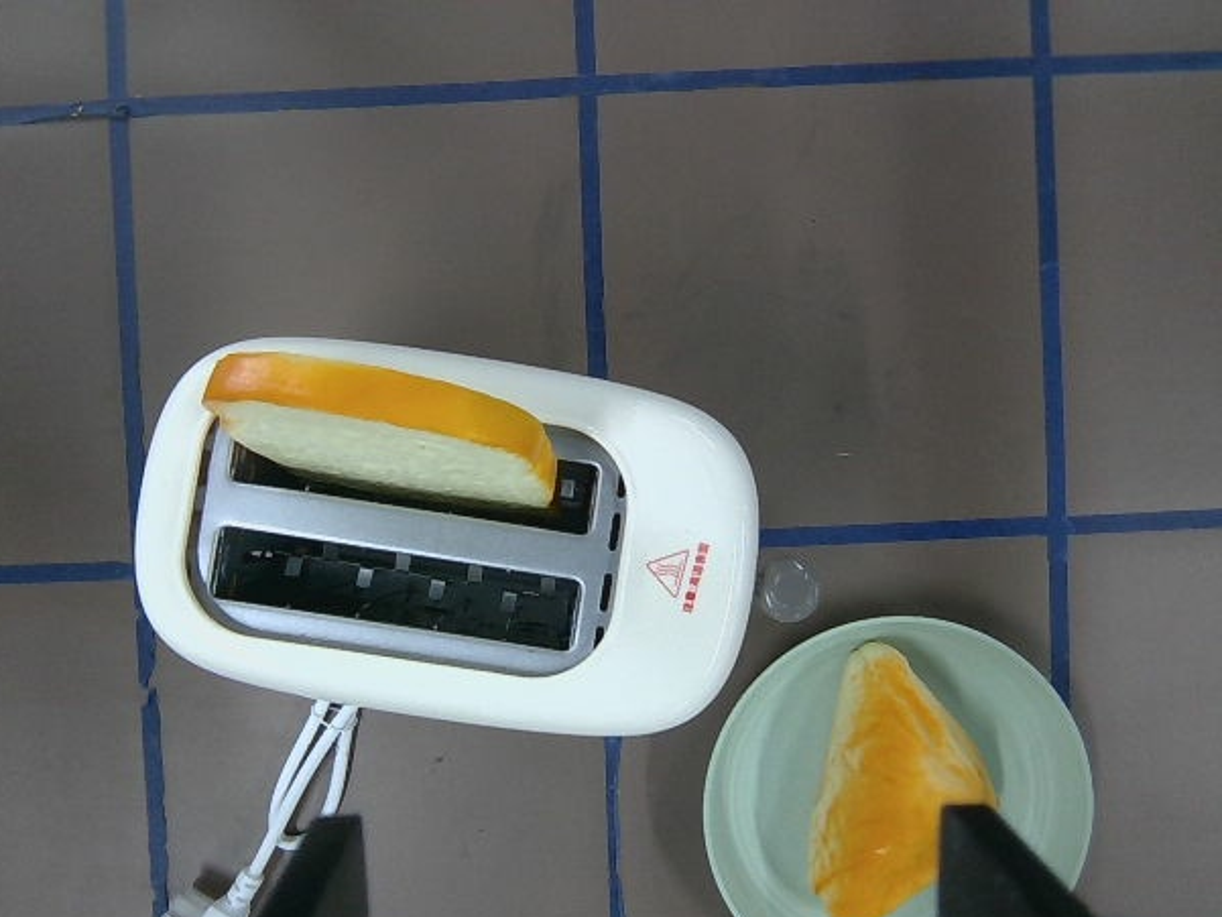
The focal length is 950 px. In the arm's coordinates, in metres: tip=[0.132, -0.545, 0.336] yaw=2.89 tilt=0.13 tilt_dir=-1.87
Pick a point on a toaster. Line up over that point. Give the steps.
Toaster: pixel (586, 615)
Where the gripper would land: (609, 663)
Offset right in the image ≈ -0.007 m
Offset up in the image ≈ 0.017 m
Image right, in the arm's axes = (cos(yaw), sin(yaw)) = (cos(2.89), sin(2.89)) = (-0.969, 0.249)
Image up, in the arm's axes = (-sin(yaw), cos(yaw)) = (-0.249, -0.969)
Move = offset right * image right + offset up * image up = -0.007 * (-0.969, 0.249) + 0.017 * (-0.249, -0.969) = (0.003, -0.018) m
Target = tip + move = (0.132, -0.545) + (0.003, -0.018) = (0.135, -0.563) m
Distance to move = sqrt(0.003^2 + (-0.018)^2) = 0.018 m
Lined up before the move (within 0.02 m)? 0.018 < 0.02, so yes
